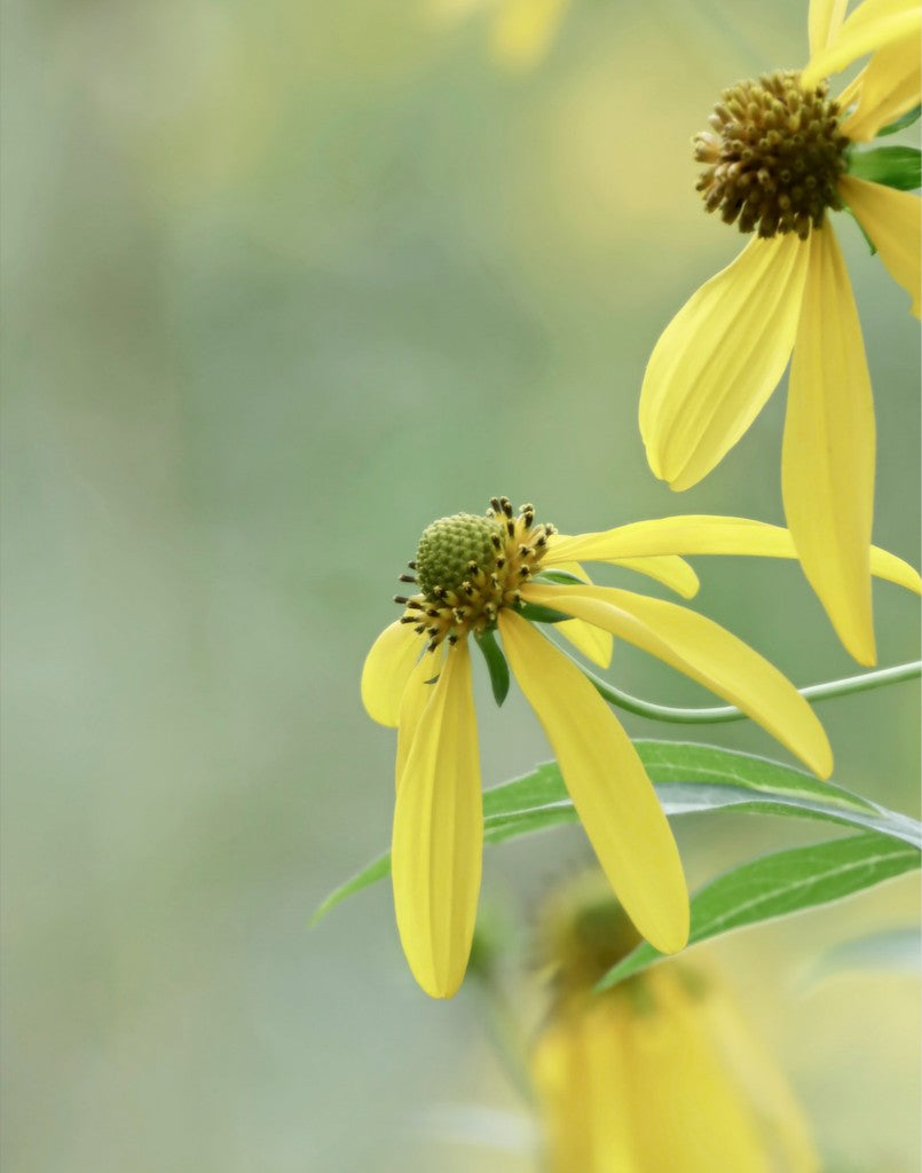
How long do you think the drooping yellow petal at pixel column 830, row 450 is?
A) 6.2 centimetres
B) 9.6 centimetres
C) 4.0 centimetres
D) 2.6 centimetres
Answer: C) 4.0 centimetres
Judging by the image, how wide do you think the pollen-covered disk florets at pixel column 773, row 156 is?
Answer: 1.6 centimetres
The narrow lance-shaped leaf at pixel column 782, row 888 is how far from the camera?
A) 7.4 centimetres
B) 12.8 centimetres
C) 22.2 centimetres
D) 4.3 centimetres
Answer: C) 22.2 centimetres
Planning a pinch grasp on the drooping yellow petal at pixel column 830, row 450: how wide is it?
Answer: 0.8 centimetres
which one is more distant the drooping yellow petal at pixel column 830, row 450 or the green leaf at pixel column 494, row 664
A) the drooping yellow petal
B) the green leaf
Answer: B) the green leaf
